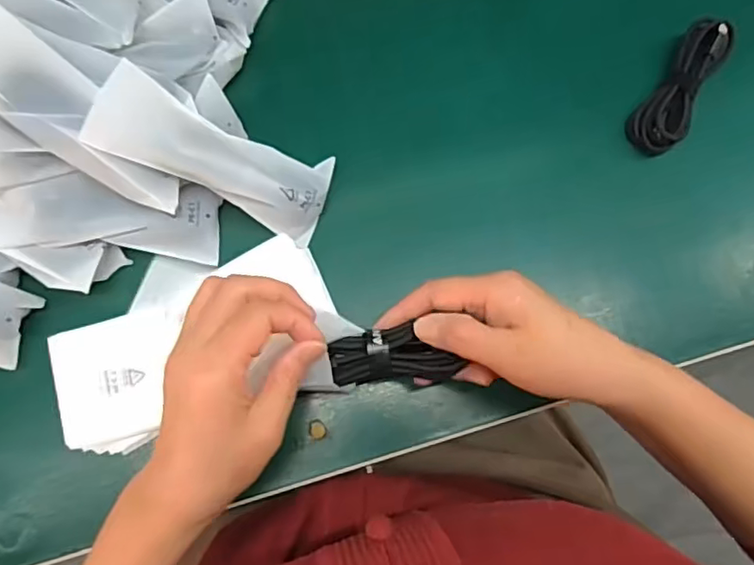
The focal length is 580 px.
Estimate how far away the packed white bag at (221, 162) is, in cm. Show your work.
Edge pixels: (95, 98), (325, 204)
Real size ≈ 16.1 cm
Apparent size = √((325 − 95)² + (204 − 98)²) = 253 px
Distance from the camera = focal length × real size ÷ apparent size = 580 × 16.1 ÷ 253 = 36.9 cm
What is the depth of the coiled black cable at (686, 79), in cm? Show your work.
Edge pixels: (724, 21), (640, 154)
Real size ≈ 11.3 cm
Apparent size = √((724 − 640)² + (154 − 21)²) = 157 px
Distance from the camera = focal length × real size ÷ apparent size = 580 × 11.3 ÷ 157 = 41.7 cm
